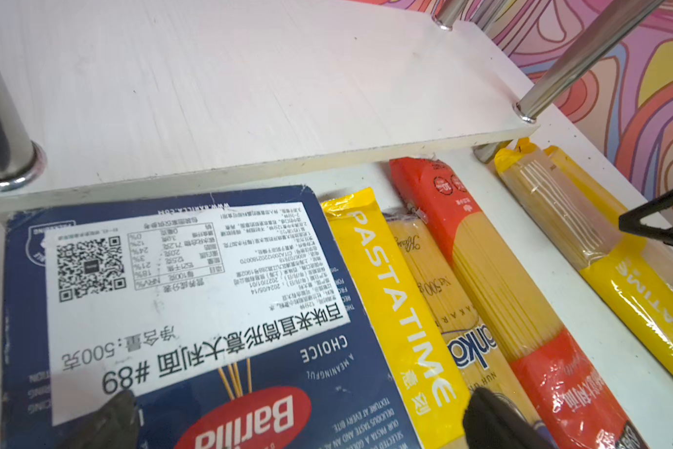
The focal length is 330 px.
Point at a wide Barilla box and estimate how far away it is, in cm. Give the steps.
Position in the image: (190, 301)
Opposite edges: (3, 354), (382, 354)
Size in pixels = 382 - 3 = 379 px
Real size ≈ 14.5 cm
Depth = focal length * real size / size in pixels = 330 * 14.5 / 379 = 12.6 cm
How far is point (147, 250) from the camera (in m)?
0.14
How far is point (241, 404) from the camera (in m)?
0.12
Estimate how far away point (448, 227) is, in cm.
29.0
